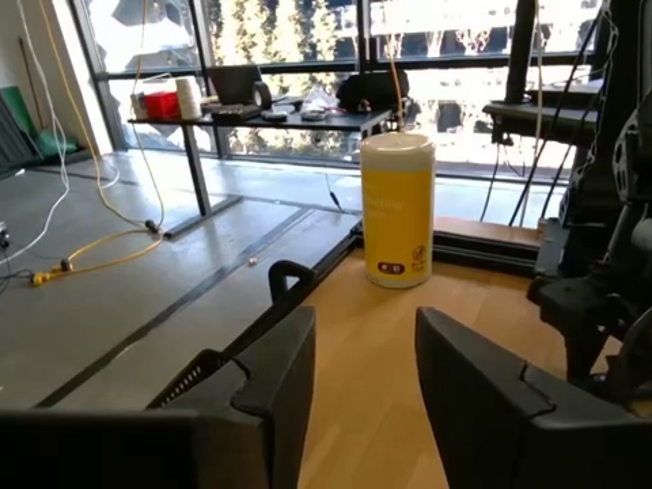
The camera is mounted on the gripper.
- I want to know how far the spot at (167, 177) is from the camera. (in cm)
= 400.9
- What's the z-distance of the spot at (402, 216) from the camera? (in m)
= 0.619
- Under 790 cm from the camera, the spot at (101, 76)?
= Yes.
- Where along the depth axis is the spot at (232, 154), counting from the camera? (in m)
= 4.224
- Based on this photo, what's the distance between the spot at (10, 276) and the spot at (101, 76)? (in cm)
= 261.6
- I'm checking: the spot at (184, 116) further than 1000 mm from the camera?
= Yes.
